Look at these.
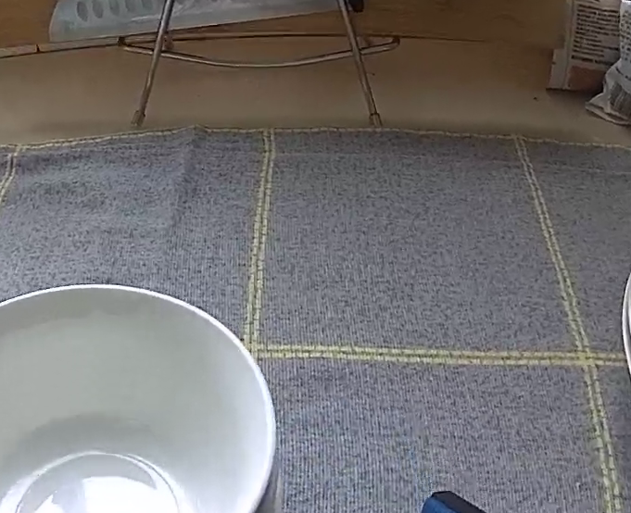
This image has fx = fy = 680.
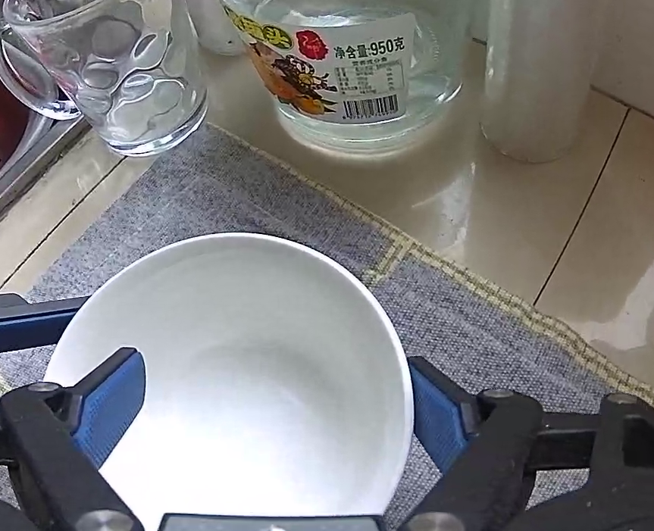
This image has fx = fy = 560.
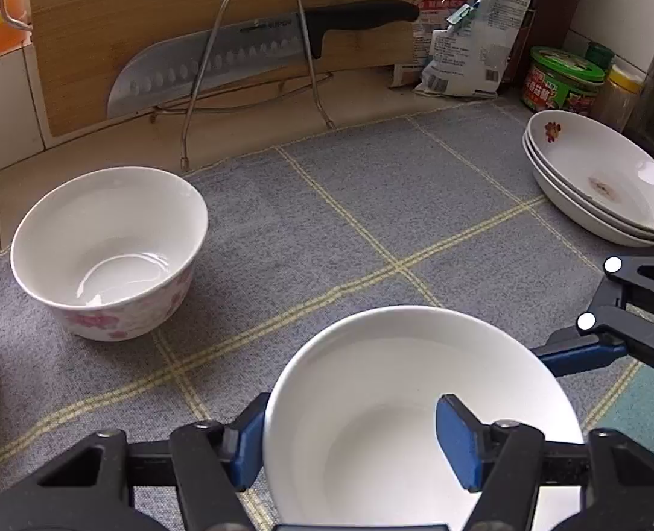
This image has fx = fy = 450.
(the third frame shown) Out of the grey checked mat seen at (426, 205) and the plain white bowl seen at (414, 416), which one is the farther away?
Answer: grey checked mat
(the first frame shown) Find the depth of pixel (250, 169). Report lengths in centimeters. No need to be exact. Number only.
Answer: 37
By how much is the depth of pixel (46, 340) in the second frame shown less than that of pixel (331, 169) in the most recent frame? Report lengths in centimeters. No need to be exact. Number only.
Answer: 20
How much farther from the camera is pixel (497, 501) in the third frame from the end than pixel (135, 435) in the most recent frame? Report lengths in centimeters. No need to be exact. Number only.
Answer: 5
